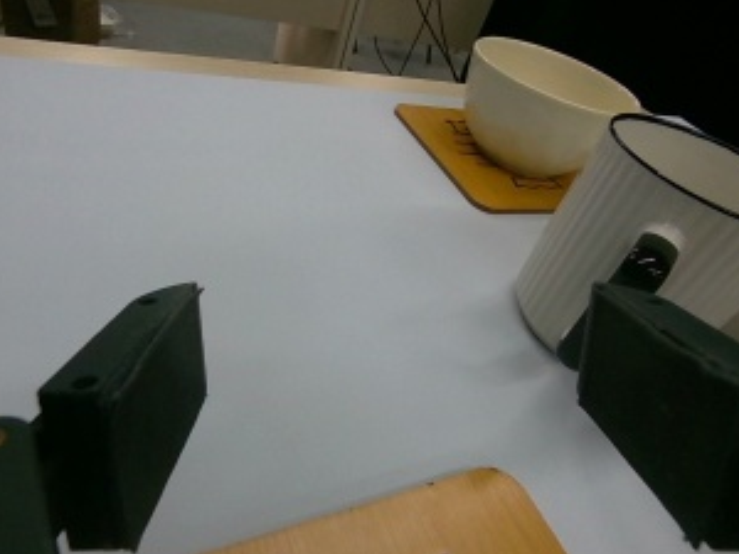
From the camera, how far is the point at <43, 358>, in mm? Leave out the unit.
180
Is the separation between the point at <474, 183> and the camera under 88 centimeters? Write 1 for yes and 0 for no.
1
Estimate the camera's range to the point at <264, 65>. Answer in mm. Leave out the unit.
467
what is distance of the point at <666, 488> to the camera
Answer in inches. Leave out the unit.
3.2
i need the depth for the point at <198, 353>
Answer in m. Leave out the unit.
0.096
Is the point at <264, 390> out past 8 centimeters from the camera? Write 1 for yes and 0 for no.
1
